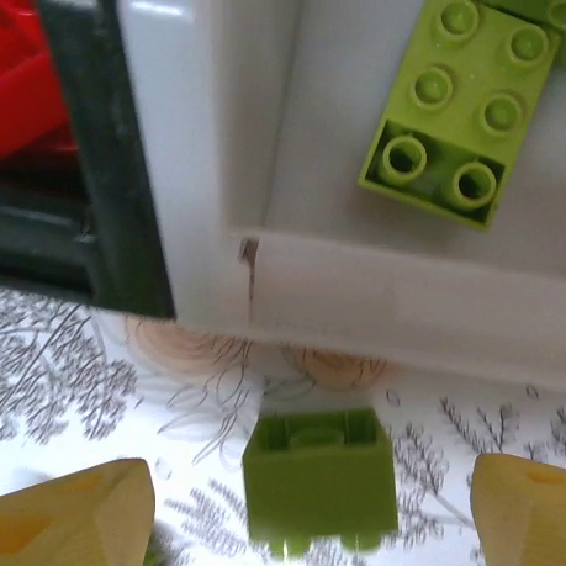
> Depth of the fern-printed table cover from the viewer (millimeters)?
That's 131 mm.
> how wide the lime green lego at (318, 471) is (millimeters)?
31 mm
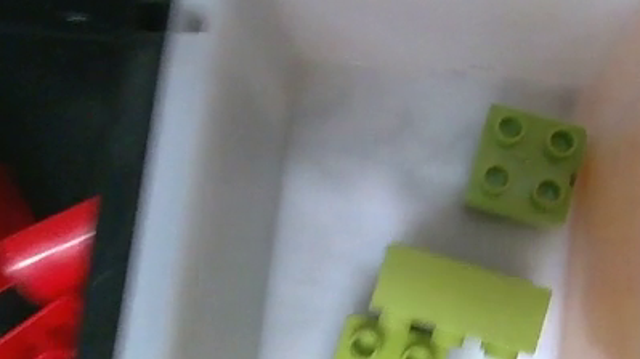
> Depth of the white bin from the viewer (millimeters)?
That's 181 mm.
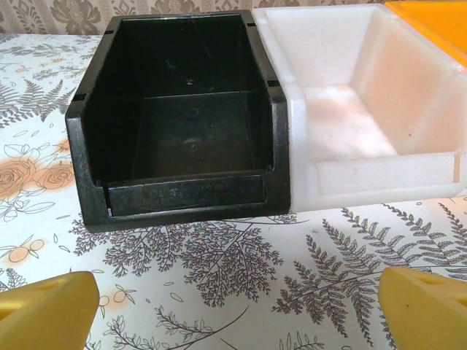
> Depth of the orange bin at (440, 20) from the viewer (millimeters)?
That's 265 mm.
